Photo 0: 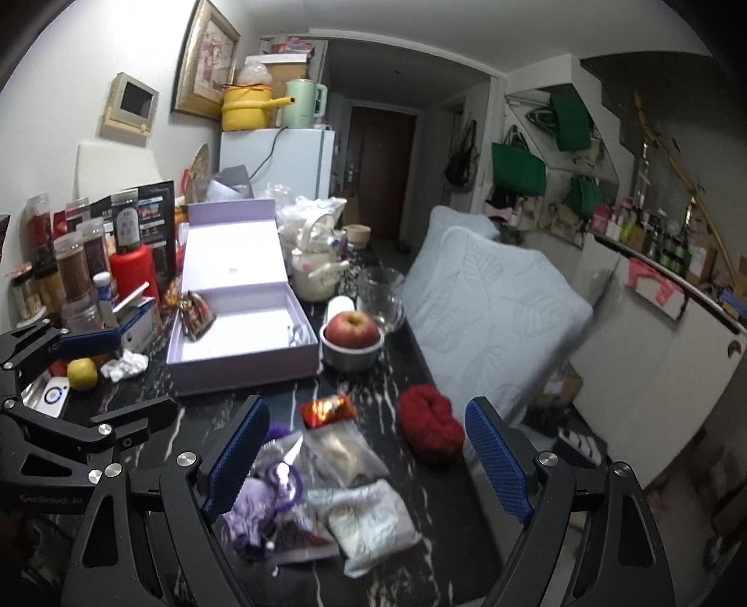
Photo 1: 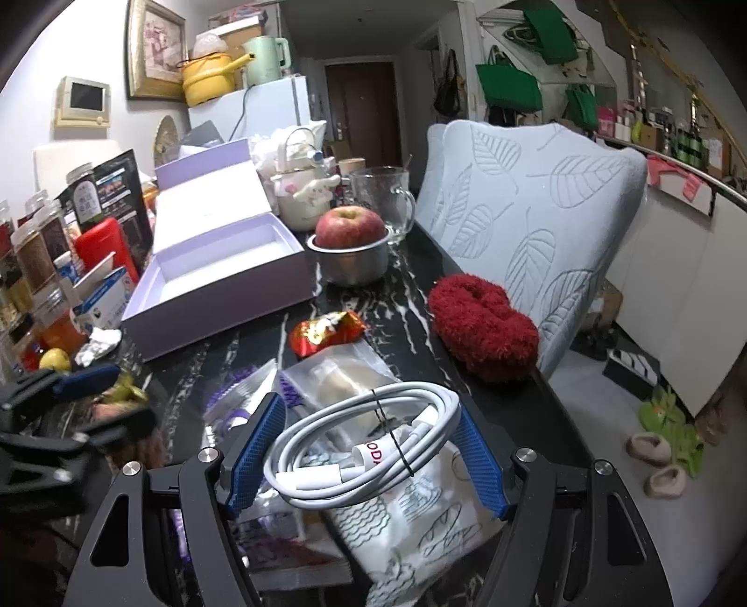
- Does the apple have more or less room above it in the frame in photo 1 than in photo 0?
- less
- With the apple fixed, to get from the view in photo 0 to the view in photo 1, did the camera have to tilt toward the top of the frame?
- no
